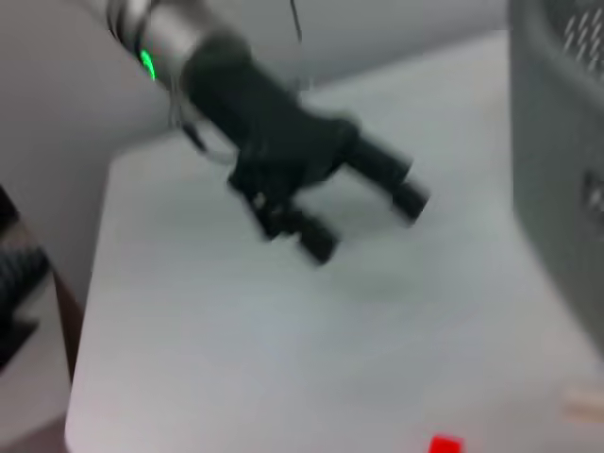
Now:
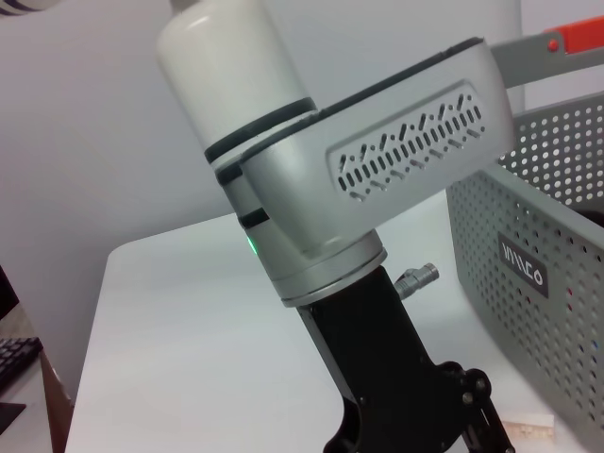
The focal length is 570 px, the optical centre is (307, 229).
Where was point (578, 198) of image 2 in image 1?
out of view
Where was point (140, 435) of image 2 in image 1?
[144, 391]
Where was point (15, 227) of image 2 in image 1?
[4, 139]
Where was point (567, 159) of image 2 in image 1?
out of view
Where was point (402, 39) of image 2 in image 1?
out of view
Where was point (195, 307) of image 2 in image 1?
[203, 236]
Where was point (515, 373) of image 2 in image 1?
[576, 333]
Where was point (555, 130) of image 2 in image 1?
out of view
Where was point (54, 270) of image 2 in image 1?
[52, 184]
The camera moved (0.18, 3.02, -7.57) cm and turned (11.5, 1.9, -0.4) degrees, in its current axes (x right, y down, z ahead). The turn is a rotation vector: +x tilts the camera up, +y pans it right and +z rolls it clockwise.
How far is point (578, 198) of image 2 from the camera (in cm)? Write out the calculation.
In image 1: out of view, so can't triangulate
Depth ~ 52.5 cm
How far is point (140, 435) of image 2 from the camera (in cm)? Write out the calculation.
In image 1: (144, 391)
Lens distortion: small
With the camera's turn undone = (144, 391) rotated by (-11.5, -1.9, 0.4) degrees = (107, 525)
Disparity in y = 525 - 435 = 90 px
Pixels from centre = 525 - 229 = 296 px
Depth = (focal length * move down - pixels from centre * move ahead) / disparity = (570 * 3.02 - 296 * (-7.57)) / 90 = (1721.4 - (-2240.72)) / 90 = 3962.12 / 90 = 44.0 cm
